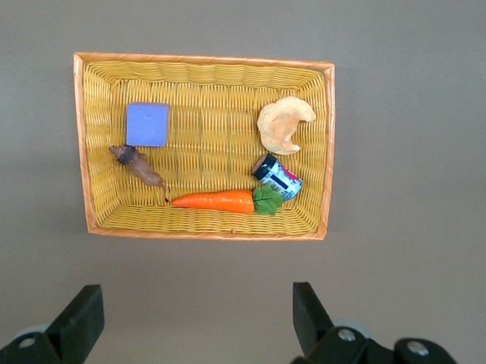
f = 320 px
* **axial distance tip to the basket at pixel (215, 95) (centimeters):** 39.6
